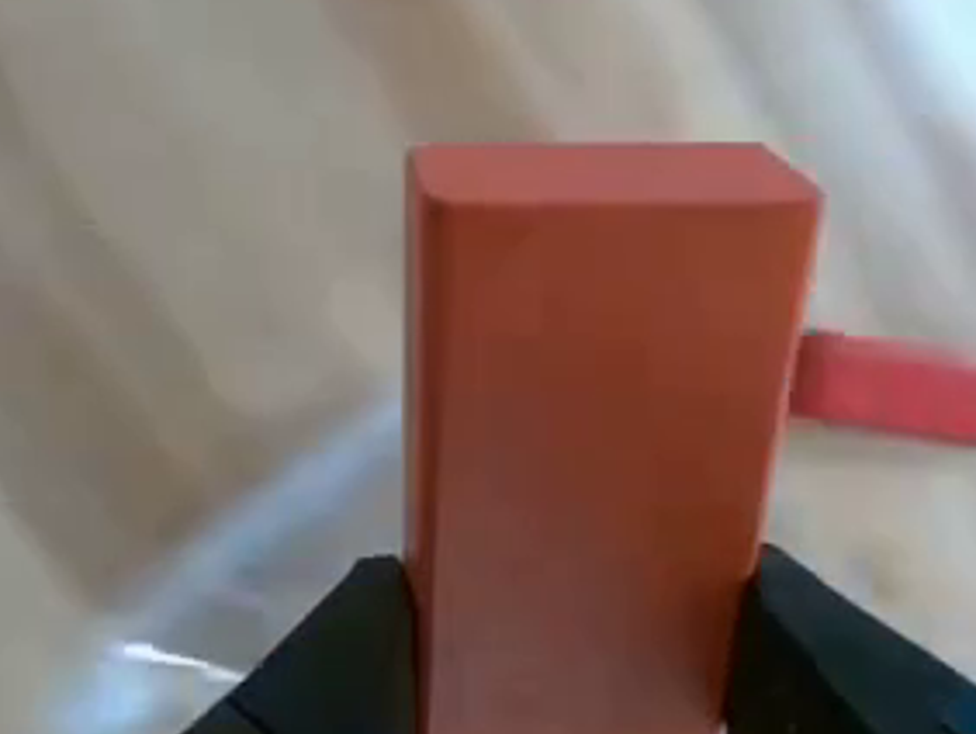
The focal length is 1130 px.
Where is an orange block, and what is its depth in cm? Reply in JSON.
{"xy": [610, 261], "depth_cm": 8.3}
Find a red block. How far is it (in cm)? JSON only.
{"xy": [880, 386], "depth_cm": 32.5}
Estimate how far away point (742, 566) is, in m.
0.096
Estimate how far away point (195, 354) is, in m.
0.271
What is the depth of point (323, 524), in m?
0.283
